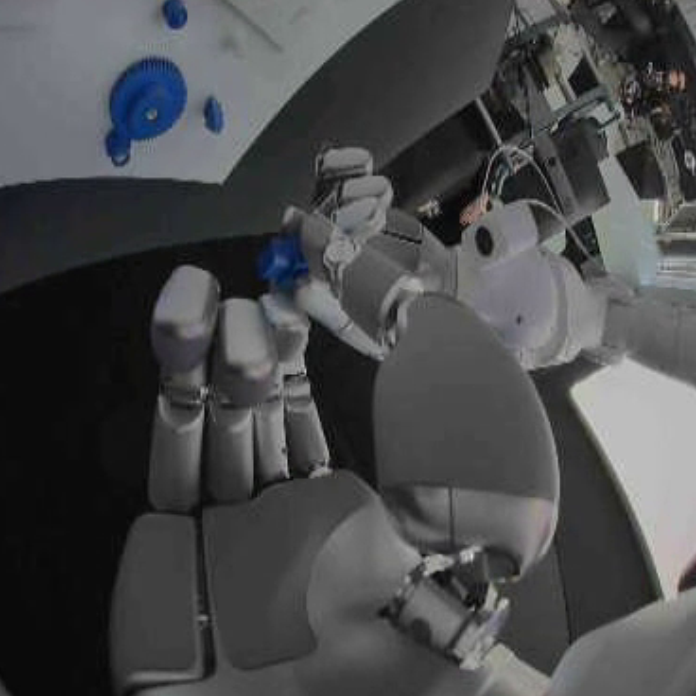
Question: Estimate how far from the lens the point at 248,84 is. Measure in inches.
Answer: Approx. 6.7 inches.

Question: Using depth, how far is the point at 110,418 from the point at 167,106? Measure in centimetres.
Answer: Approx. 50.3 centimetres.

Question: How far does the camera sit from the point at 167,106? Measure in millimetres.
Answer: Approx. 121 millimetres.

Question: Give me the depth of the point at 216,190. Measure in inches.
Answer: Approx. 11.6 inches.

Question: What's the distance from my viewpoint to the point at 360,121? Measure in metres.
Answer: Approx. 0.347 metres.

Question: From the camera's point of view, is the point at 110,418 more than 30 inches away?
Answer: Nope.

